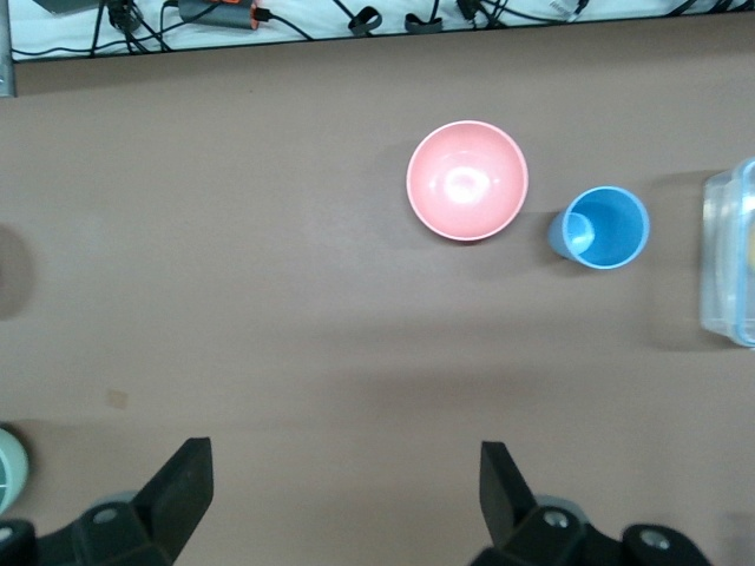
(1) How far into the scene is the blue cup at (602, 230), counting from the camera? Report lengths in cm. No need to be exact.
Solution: 55 cm
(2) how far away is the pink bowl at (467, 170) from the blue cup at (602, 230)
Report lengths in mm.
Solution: 177 mm
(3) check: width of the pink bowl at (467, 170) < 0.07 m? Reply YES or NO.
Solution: NO
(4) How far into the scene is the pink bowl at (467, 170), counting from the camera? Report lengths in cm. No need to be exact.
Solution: 57 cm
